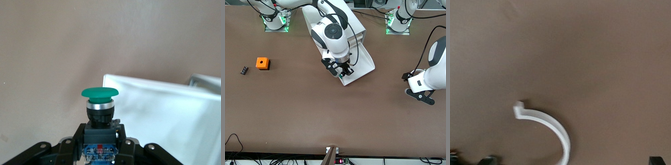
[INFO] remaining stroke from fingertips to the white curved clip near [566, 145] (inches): 12.7
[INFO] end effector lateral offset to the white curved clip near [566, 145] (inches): left 1.4
